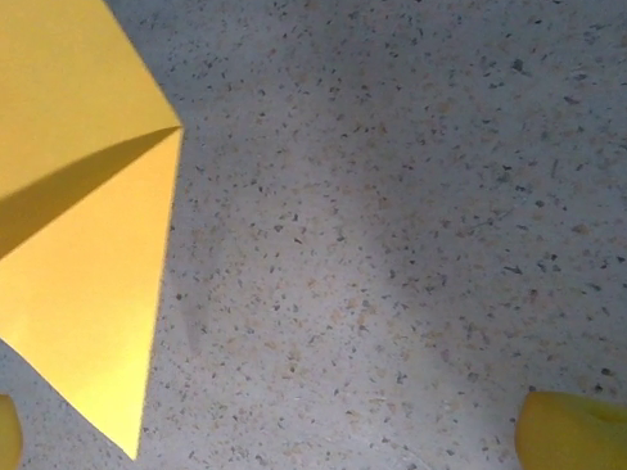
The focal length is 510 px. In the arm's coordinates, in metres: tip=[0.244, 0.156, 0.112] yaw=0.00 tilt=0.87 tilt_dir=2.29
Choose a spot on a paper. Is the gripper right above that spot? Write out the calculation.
Paper: pixel (44, 162)
Going straight down, the gripper lands at: (450, 366)
Gap right in the image ≈ -0.097 m
Gap up in the image ≈ 0.069 m
Image right, in the arm's axes = (cos(yaw), sin(yaw)) = (cos(0.00), sin(0.00)) = (1.000, 0.000)
Image up, in the arm's axes = (-sin(yaw), cos(yaw)) = (0.000, 1.000)
Move = gap right × image right + gap up × image up = -0.097 × (1.000, 0.000) + 0.069 × (0.000, 1.000) = (-0.097, 0.069) m
Target = tip + move = (0.244, 0.156) + (-0.097, 0.069) = (0.147, 0.225) m
Distance to move = √((-0.097)² + 0.069²) = 0.119 m
Lined up (within 0.02 m)? 0.119 ≥ 0.02, so no
